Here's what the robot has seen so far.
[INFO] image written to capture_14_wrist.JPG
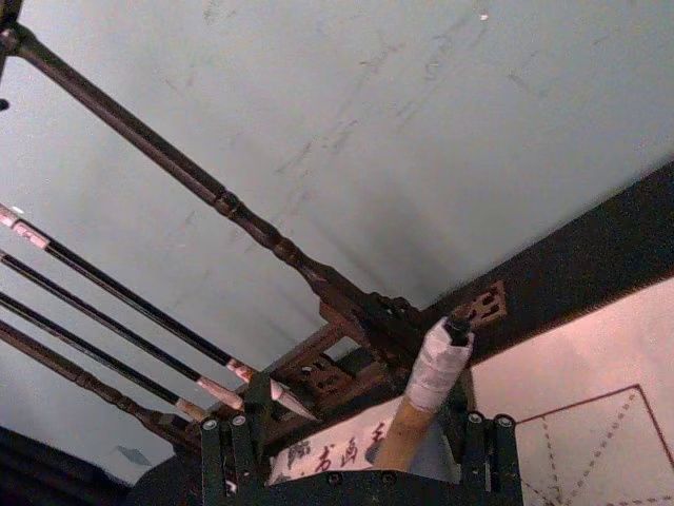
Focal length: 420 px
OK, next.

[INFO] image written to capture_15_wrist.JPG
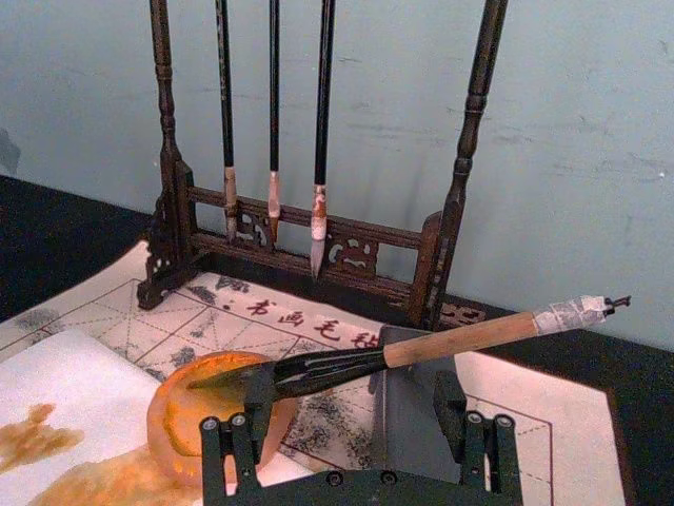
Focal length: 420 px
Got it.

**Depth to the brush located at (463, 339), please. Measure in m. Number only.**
0.219

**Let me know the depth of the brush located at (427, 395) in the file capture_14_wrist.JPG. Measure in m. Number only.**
0.140

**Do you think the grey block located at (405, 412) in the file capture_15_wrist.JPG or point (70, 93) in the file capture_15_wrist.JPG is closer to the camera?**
grey block located at (405, 412) in the file capture_15_wrist.JPG

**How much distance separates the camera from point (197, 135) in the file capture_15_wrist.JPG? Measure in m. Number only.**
0.508

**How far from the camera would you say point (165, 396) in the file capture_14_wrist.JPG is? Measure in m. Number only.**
0.328

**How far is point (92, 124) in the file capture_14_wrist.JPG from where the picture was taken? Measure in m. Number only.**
0.344

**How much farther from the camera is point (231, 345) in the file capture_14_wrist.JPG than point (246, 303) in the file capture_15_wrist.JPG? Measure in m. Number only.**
0.098

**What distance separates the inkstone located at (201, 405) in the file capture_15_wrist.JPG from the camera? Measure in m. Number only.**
0.270

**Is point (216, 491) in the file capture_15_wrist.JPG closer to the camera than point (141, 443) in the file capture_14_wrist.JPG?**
yes

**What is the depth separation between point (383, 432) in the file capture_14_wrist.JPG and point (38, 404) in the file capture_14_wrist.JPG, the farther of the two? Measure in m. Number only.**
0.392

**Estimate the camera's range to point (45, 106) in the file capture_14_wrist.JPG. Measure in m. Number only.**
0.341

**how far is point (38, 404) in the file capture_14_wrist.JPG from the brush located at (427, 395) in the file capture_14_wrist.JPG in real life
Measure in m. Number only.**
0.823

